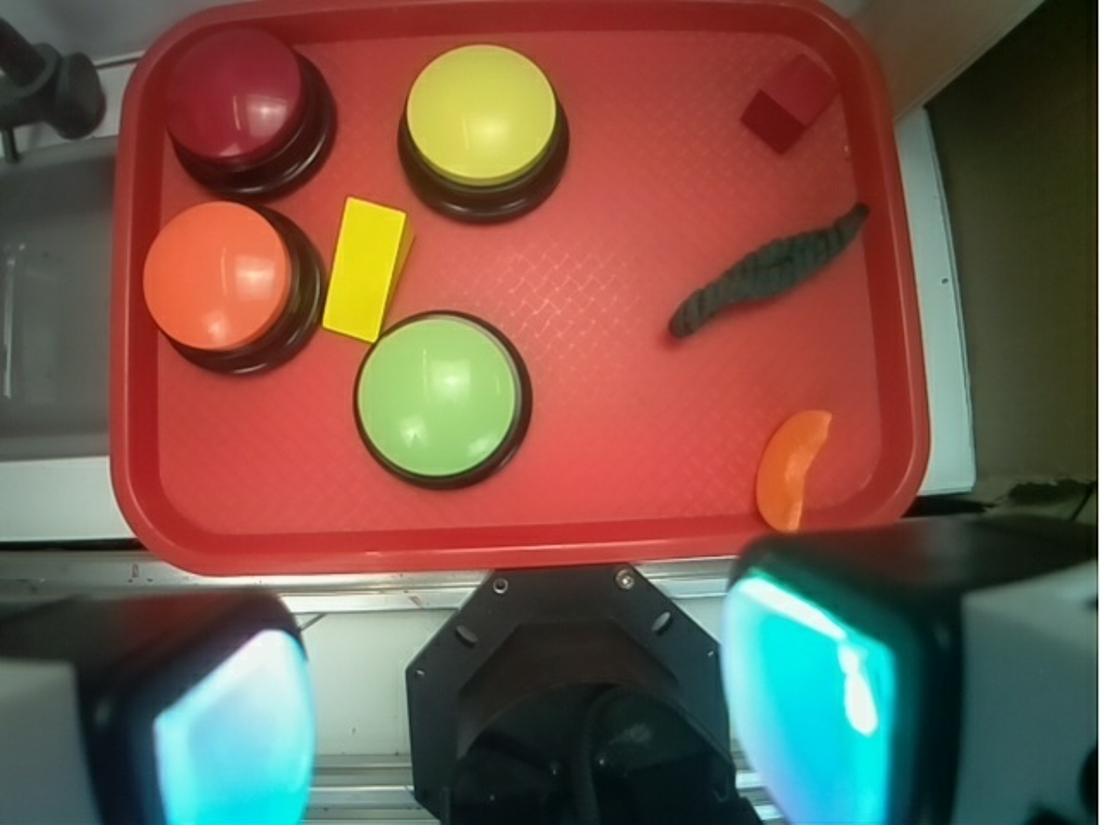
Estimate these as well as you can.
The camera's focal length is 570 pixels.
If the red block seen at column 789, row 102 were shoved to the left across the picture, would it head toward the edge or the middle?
The middle
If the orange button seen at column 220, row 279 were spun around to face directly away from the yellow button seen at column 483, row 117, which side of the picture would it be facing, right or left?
Left
